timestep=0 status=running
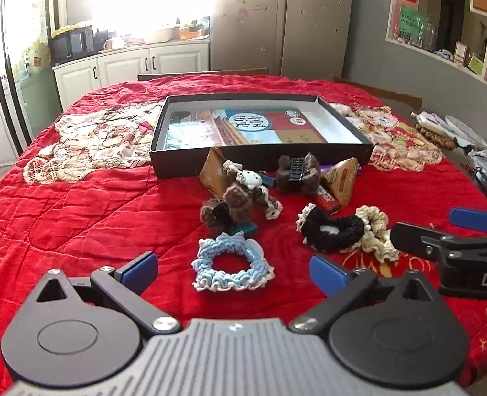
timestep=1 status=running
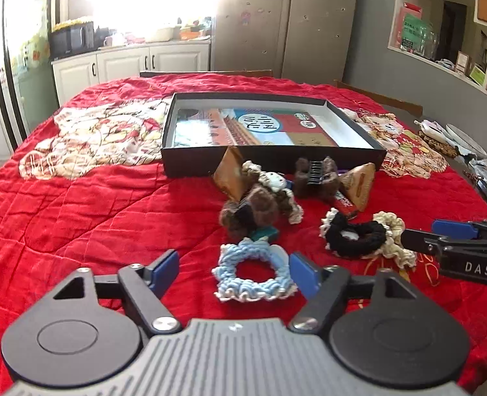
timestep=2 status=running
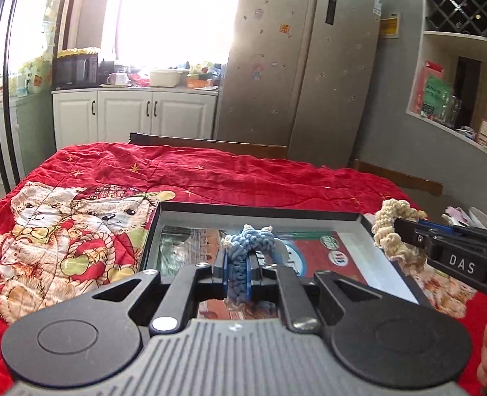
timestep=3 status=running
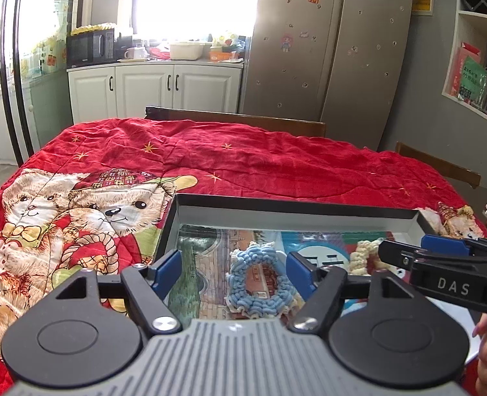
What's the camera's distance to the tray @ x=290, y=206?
approximately 25.2 centimetres
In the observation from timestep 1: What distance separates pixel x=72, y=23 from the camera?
approximately 114.6 centimetres
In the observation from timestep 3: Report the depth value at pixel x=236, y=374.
approximately 4.1 centimetres
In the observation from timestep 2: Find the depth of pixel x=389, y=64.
approximately 115.0 centimetres
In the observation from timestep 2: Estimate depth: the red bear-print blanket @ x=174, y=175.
approximately 44.9 centimetres
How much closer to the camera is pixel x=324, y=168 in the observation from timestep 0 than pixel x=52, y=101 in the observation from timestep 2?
105.5 centimetres
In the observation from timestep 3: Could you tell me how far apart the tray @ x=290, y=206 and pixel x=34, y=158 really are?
approximately 43.9 centimetres
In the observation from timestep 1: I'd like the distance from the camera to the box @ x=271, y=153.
approximately 28.3 centimetres
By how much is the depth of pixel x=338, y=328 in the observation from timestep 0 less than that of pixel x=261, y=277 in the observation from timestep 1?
13.5 centimetres
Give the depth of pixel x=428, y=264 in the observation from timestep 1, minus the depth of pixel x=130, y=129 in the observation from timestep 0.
-18.8 centimetres
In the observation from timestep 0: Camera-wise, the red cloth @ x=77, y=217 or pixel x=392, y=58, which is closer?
the red cloth @ x=77, y=217
